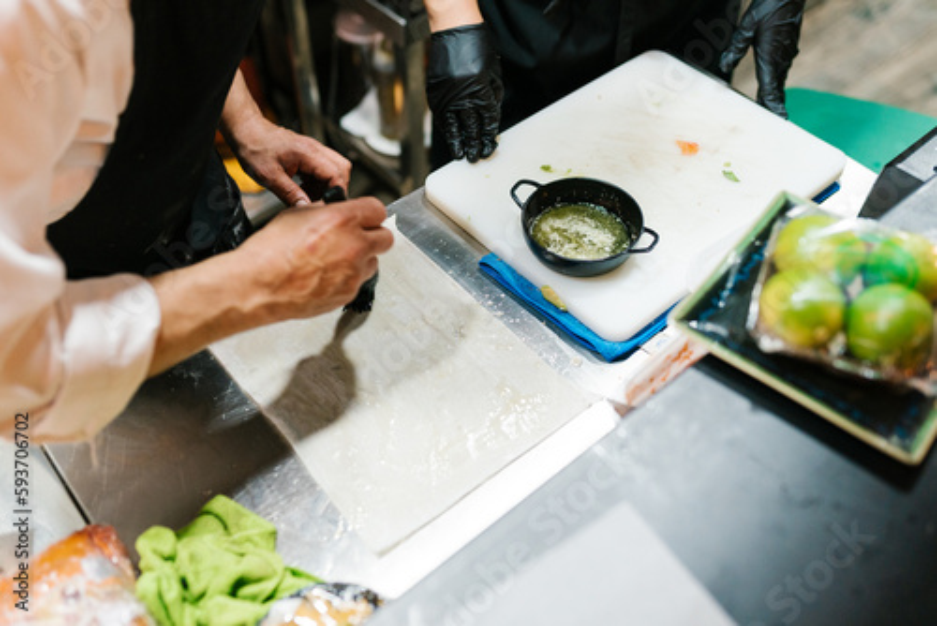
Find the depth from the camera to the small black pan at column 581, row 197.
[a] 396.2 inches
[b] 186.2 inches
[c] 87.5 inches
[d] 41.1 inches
[d] 41.1 inches
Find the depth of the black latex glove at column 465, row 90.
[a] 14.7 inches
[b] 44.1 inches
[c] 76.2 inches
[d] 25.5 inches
[b] 44.1 inches
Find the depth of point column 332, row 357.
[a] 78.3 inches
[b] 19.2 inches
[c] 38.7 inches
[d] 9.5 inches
[c] 38.7 inches
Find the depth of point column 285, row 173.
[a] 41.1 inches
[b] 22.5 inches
[a] 41.1 inches
